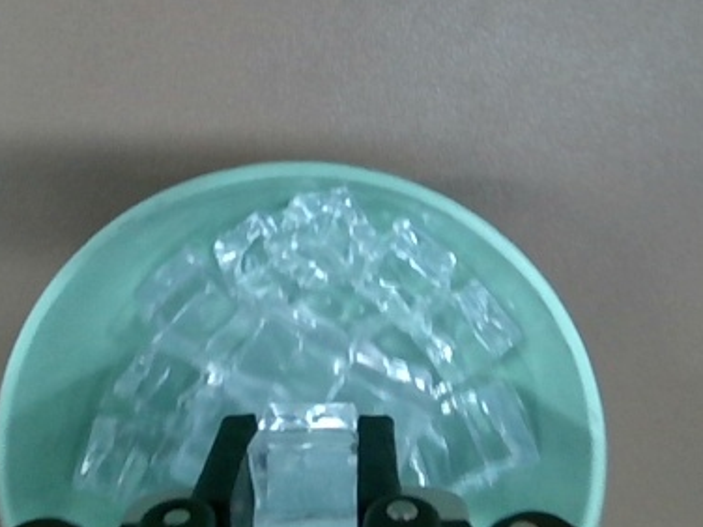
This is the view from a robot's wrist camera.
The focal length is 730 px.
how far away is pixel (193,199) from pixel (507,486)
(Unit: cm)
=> 10.1 centimeters
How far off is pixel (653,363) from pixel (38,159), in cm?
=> 18.3 centimeters
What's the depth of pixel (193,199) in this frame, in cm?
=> 16.3 centimeters
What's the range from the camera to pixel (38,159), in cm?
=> 20.0 centimeters
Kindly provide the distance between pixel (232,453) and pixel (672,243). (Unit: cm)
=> 13.5 centimeters
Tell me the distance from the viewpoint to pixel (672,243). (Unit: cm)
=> 20.4 centimeters
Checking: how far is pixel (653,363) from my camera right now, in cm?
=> 21.0 centimeters
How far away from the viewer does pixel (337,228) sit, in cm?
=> 17.5 centimeters
